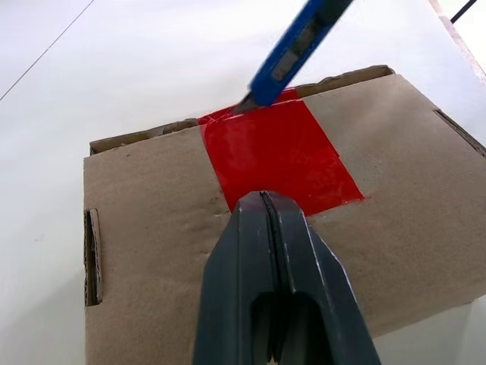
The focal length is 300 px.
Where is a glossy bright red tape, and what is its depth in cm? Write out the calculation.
Position in the image: (276, 148)
Edges: (218, 177), (330, 142)
Size in the image = sqrt((330 - 218)**2 + (177 - 142)**2) = 117 px
Actual size ~ 4.9 cm
Depth = focal length * actual size / size in the image = 300 * 4.9 / 117 = 12.6 cm
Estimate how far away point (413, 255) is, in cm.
9.5
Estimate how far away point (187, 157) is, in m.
0.123
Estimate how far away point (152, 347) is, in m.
0.080
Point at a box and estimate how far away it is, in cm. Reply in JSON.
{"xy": [407, 241], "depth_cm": 9.8}
